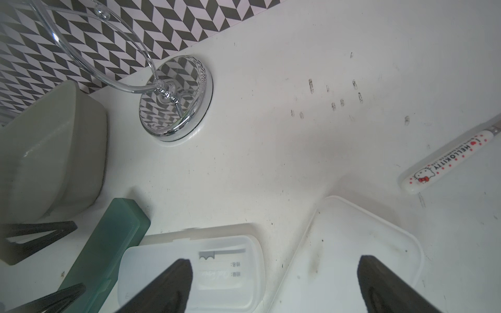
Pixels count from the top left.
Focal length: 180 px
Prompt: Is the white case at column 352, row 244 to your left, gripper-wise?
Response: no

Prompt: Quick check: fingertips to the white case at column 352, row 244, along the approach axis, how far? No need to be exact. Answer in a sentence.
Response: Only counting the approach direction, the white case at column 352, row 244 is forward of the fingertip plane by 2 inches.

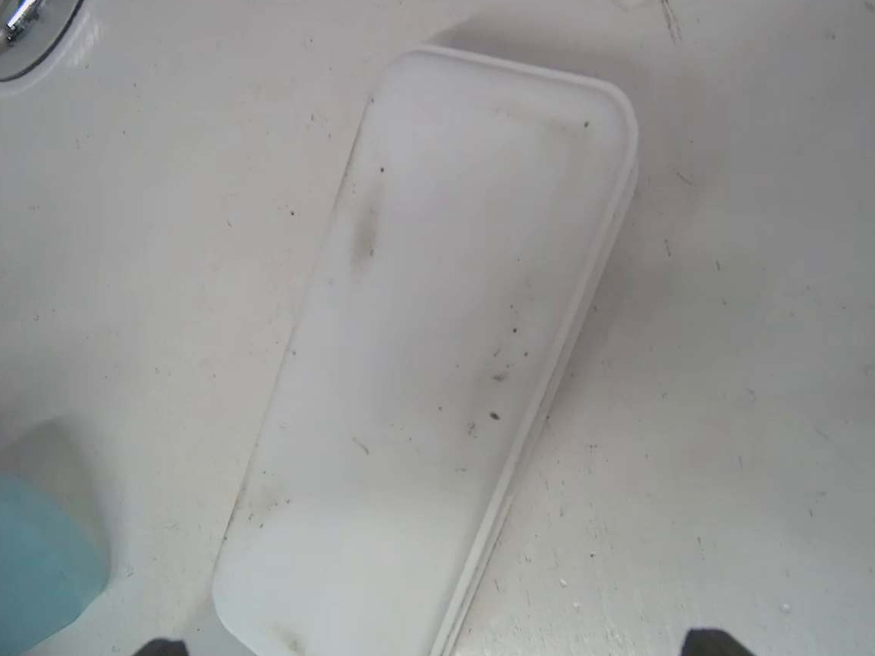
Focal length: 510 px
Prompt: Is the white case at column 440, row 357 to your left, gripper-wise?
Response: no

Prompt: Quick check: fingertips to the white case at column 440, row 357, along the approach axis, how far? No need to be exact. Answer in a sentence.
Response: Only counting the approach direction, the white case at column 440, row 357 is forward of the fingertip plane by 3 inches.

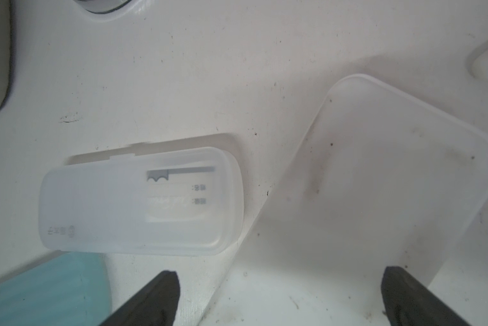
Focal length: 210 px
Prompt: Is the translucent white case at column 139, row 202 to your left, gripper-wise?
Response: yes

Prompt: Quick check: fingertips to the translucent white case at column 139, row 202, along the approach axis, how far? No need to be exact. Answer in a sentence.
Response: Only counting the approach direction, the translucent white case at column 139, row 202 is forward of the fingertip plane by 3 inches.

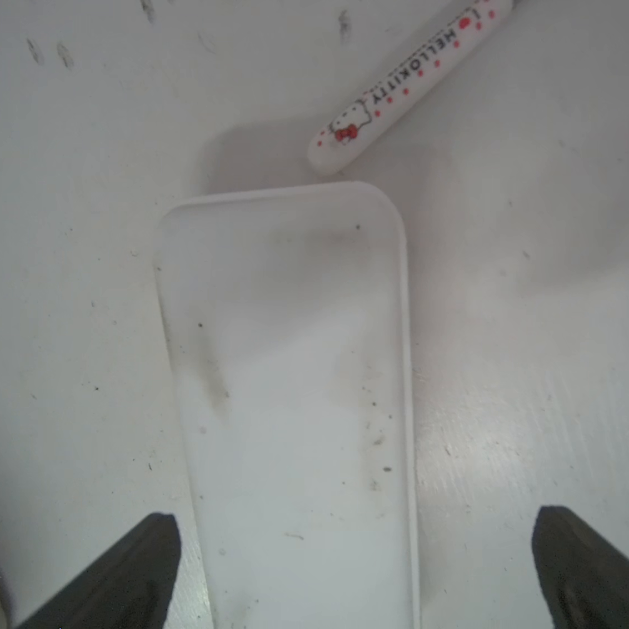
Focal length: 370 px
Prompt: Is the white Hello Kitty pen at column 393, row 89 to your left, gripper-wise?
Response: no

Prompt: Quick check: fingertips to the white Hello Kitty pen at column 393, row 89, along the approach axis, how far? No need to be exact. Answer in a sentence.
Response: Only counting the approach direction, the white Hello Kitty pen at column 393, row 89 is forward of the fingertip plane by 4 inches.

